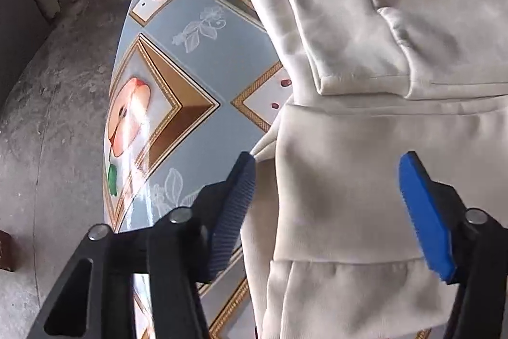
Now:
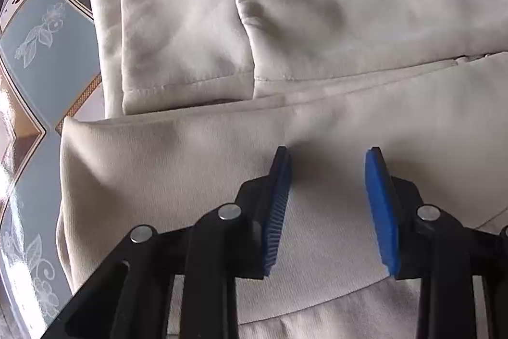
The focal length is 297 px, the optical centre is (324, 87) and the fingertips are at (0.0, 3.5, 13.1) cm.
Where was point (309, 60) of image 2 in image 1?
[444, 71]
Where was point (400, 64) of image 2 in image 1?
[498, 80]
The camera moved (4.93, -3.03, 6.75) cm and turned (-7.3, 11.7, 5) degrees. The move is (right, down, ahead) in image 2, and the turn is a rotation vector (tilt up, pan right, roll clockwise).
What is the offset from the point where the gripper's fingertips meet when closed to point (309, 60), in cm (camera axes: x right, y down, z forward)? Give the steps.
Same point in image 1: (444, 71)
Lens distortion: too large to triangulate
Estimated depth ~ 14.6 cm
Right of the camera = (x - centre x) * depth / focal length = (309 - 324) * 14.6 / 297 = -0.7 cm
Down from the camera = (y - centre y) * depth / focal length = (60 - 87) * 14.6 / 297 = -1.3 cm
Offset = (right, down, depth) - fingertips = (-0.7, -1.3, 14.6) - (0.0, 3.5, 13.1) = (-0.7, -4.8, 1.5) cm
Would closing now pinch that exact spot? no
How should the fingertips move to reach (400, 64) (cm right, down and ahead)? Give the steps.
Same point in image 1: (498, 80)
Lens distortion: too large to triangulate
Estimated depth ~ 15.9 cm
Right of the camera = (x - centre x) * depth / focal length = (400 - 324) * 15.9 / 297 = 4.1 cm
Down from the camera = (y - centre y) * depth / focal length = (64 - 87) * 15.9 / 297 = -1.2 cm
Offset = (right, down, depth) - fingertips = (4.1, -1.2, 15.9) - (0.0, 3.5, 13.1) = (4.1, -4.7, 2.8) cm
Would closing now pinch that exact spot? no
